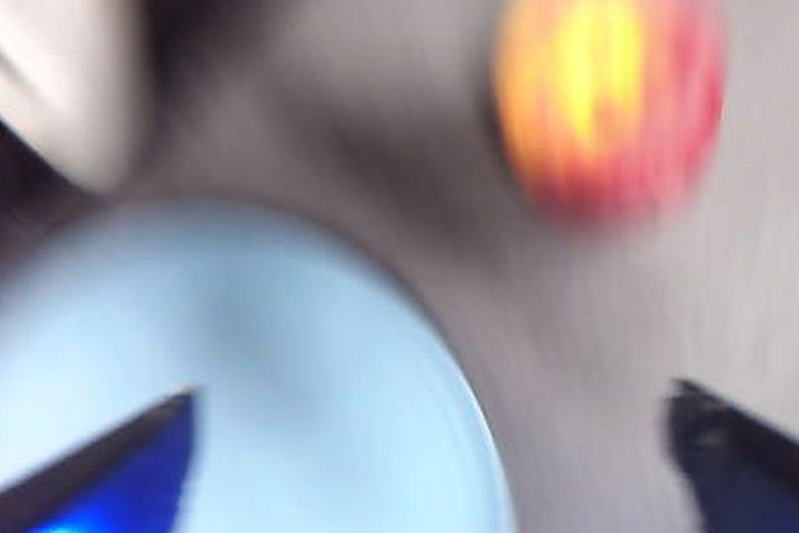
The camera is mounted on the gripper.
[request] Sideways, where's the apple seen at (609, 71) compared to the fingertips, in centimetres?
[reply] right: 5.0 cm
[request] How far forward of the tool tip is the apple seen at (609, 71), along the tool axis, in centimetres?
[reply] ~12.2 cm
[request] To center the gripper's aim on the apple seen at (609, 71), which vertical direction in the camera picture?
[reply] up
